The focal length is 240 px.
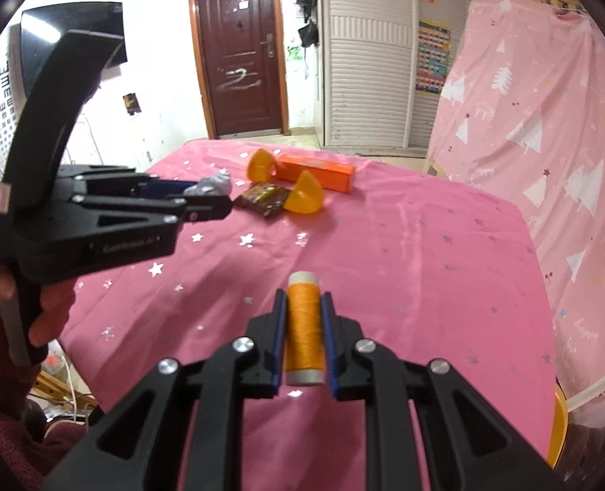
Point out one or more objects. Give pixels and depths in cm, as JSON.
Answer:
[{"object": "white core", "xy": [304, 327], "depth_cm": 10.1}]

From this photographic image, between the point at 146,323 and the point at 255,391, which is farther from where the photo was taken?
the point at 146,323

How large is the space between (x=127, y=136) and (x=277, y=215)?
183.8 centimetres

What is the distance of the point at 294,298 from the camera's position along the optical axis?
112 mm

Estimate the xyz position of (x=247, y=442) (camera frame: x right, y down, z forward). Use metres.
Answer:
(-0.030, 0.108, 0.098)

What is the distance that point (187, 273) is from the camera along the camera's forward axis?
188 mm

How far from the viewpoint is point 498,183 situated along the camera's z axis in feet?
2.856

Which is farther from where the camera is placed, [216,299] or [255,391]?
[216,299]

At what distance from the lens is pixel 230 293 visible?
0.174 meters

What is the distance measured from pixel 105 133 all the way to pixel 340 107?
1.754m

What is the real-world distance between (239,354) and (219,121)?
9.157 feet

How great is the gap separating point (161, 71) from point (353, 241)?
254.2 cm

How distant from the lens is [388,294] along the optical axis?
0.555 ft

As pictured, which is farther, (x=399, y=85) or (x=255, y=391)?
(x=399, y=85)

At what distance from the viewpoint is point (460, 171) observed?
3.717ft

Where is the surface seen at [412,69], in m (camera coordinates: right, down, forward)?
(0.881, -1.414, 1.432)

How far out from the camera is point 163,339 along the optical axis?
14.3 centimetres

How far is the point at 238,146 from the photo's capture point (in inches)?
14.66
